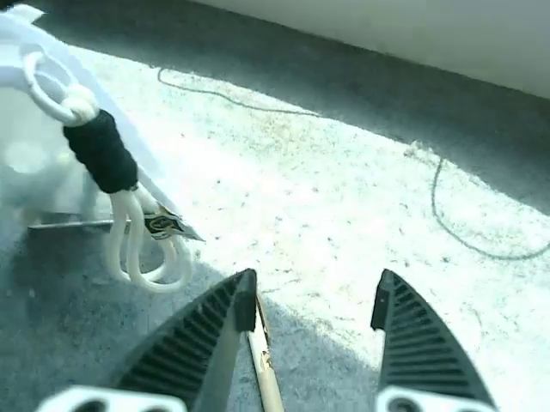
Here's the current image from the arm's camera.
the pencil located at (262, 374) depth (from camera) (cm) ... 23.4
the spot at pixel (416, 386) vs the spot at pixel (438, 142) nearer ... spot at pixel (416, 386)
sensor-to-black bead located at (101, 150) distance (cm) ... 15.8
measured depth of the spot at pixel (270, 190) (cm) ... 32.3
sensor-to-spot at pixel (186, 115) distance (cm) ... 38.4
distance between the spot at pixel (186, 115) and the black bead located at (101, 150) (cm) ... 23.6
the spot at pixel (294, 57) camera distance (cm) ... 43.0
